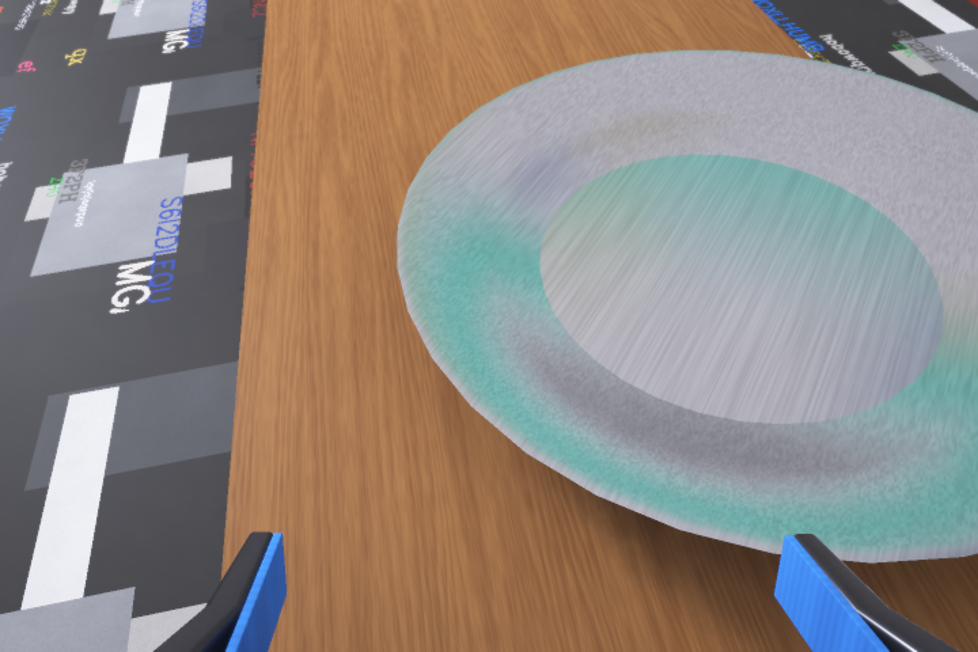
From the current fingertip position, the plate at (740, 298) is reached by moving 0.09 metres right, 0.02 metres up and 0.12 metres forward.
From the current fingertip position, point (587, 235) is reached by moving 0.04 metres right, 0.04 metres up and 0.15 metres forward.
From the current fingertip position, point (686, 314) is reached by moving 0.07 metres right, 0.02 metres up and 0.11 metres forward.
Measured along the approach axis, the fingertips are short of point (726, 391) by 0.09 metres.
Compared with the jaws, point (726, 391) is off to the right.
